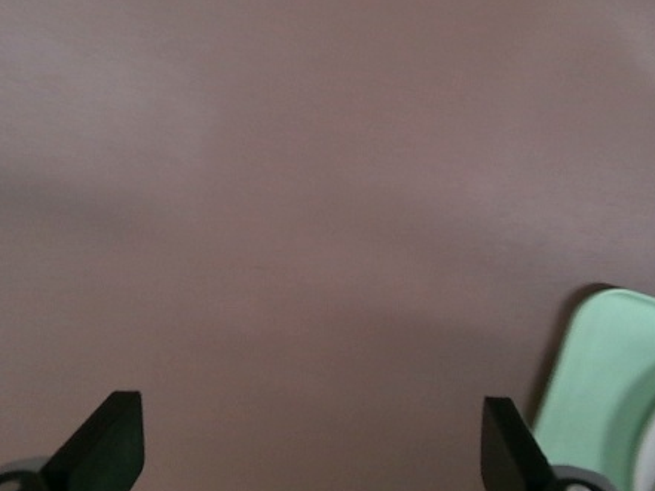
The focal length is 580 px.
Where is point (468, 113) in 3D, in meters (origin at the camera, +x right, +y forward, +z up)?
(0.103, 0.411, 0.096)

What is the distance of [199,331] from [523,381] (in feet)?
0.810

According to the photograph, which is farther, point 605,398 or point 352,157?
point 605,398

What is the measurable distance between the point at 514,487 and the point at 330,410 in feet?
1.059

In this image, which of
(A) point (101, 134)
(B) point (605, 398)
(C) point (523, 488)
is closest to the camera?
(C) point (523, 488)

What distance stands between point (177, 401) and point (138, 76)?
230 millimetres

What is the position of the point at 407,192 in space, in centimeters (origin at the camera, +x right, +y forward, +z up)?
(5.8, 41.5, 3.9)

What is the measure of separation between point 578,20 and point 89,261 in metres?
0.392

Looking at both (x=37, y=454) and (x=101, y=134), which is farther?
(x=37, y=454)

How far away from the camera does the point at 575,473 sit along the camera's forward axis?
0.381 feet

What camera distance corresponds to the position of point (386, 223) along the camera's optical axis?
1.368 ft

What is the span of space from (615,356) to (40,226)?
0.434 m

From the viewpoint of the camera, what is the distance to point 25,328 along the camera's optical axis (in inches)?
16.06

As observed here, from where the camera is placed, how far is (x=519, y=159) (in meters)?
0.418

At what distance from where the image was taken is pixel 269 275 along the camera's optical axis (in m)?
0.415

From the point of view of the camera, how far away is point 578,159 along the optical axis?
42.2cm

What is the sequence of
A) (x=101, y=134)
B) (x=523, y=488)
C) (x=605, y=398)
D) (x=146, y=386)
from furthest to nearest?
(x=605, y=398), (x=146, y=386), (x=101, y=134), (x=523, y=488)

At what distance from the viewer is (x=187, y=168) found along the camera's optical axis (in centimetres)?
40.1

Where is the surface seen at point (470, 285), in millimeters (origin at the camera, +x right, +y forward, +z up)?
(106, 429, -30)

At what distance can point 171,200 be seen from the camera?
40.3cm

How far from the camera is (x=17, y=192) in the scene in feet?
1.294

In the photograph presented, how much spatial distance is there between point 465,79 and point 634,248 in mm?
187

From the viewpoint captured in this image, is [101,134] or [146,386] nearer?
[101,134]
